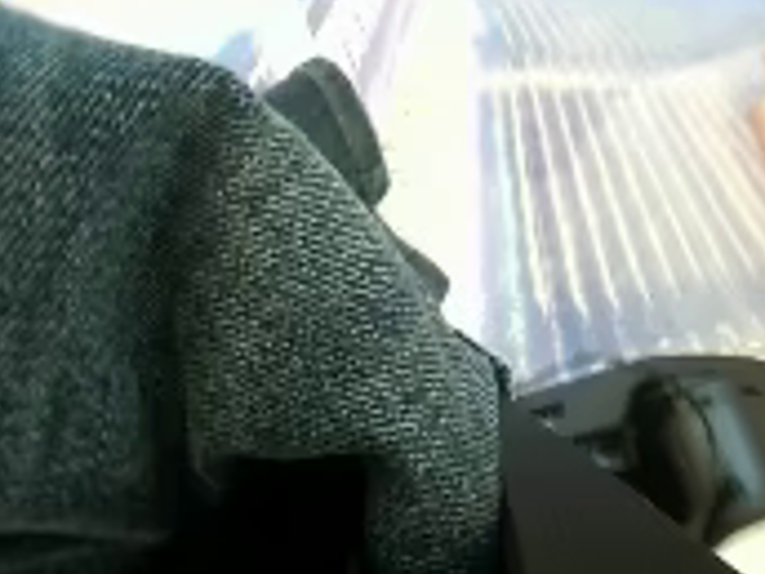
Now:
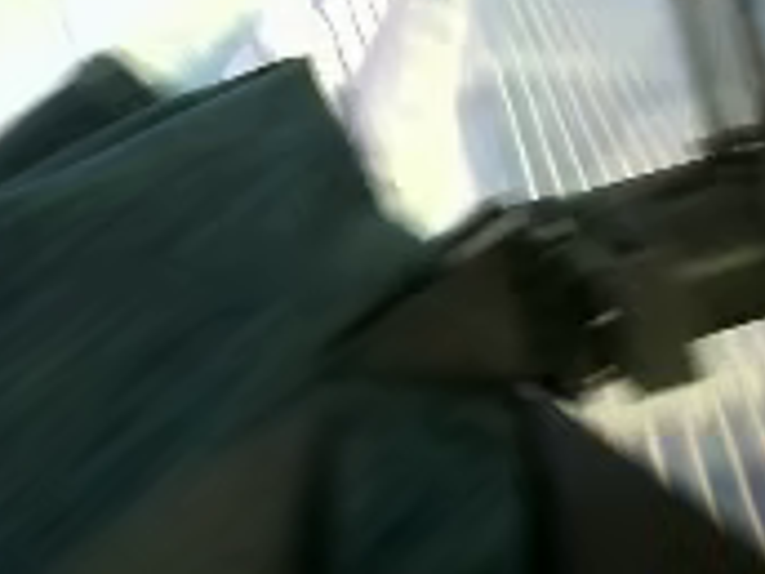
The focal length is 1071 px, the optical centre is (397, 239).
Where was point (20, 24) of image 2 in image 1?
[72, 3]
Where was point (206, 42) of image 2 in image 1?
[218, 14]
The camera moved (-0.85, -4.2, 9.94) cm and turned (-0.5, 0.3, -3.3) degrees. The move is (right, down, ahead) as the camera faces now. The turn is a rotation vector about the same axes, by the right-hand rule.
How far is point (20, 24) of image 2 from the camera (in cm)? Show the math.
In image 1: (72, 3)
Lens distortion: small
Without the rotation = (72, 3) rotated by (0.5, -0.3, 3.3) degrees = (80, -26)
Disparity in x = 80 - 20 = 60 px
Pixels from centre = 80 - 397 = -317 px
Depth = (focal length * move right - pixels from centre * move ahead) / disparity = (1071 * (-0.85) - (-317) * 9.94) / 60 = (-910.35 - (-3150.98)) / 60 = 2240.63 / 60 = 37.3 cm
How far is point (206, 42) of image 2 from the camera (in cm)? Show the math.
In image 1: (218, 14)
Lens distortion: small
Without the rotation = (218, 14) rotated by (0.5, -0.3, 3.3) degrees = (225, -6)
Disparity in y = -6 - 42 = -48 px
Pixels from centre = -6 - 239 = -245 px
Depth = (focal length * move down - pixels from centre * move ahead) / disparity = (1071 * (-4.2) - (-245) * 9.94) / (-48) = (-4498.2 - (-2435.3)) / (-48) = -2062.9 / (-48) = 43.0 cm
